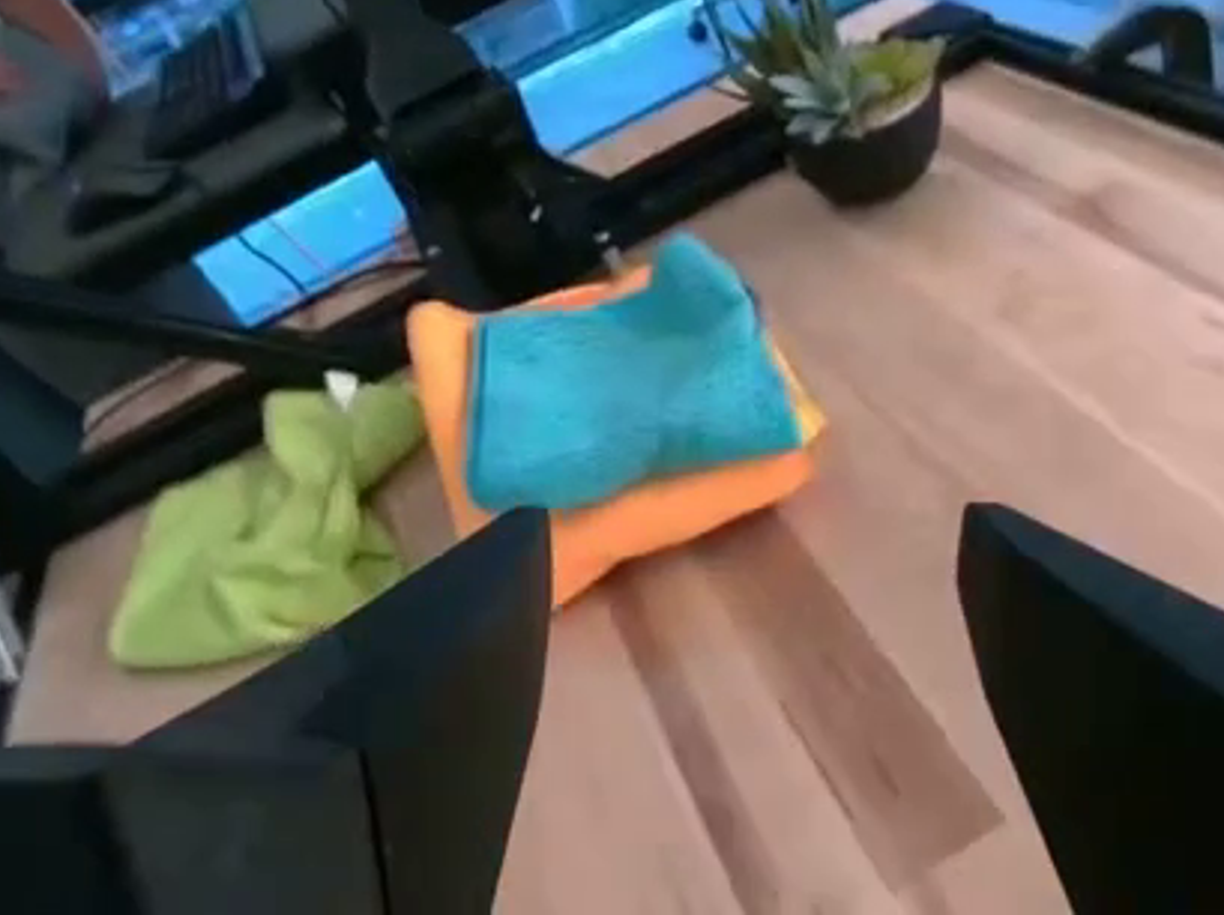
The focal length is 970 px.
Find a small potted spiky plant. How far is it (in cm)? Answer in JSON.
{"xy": [848, 91], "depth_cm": 55.2}
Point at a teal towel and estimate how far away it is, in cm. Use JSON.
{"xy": [629, 390], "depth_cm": 44.0}
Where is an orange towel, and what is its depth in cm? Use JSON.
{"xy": [674, 509], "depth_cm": 41.5}
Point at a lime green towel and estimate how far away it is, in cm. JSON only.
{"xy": [270, 557], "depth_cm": 49.4}
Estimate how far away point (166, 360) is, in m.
0.81
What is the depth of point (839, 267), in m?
0.57
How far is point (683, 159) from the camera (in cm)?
70.8
